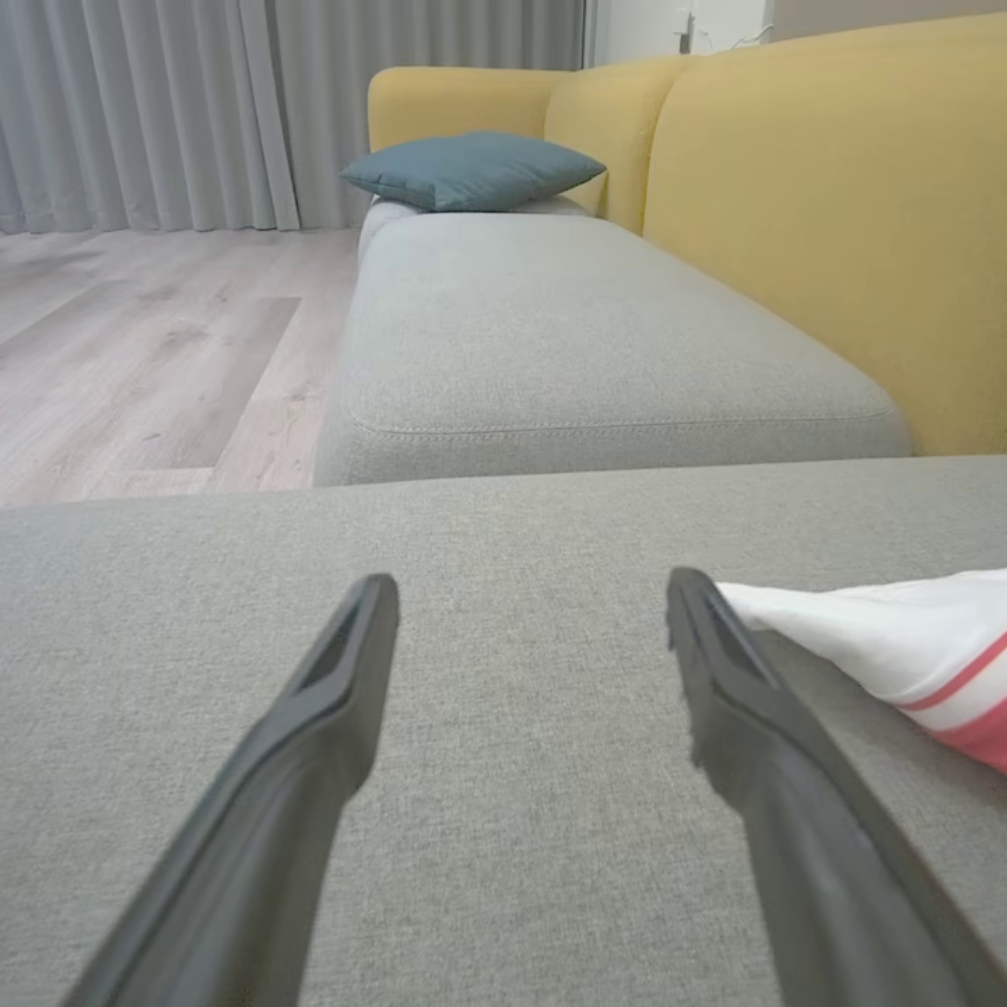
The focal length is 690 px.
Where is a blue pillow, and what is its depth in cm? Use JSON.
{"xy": [469, 172], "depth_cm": 151.6}
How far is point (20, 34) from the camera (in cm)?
280.3
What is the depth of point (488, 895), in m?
0.19
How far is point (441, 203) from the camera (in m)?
1.48
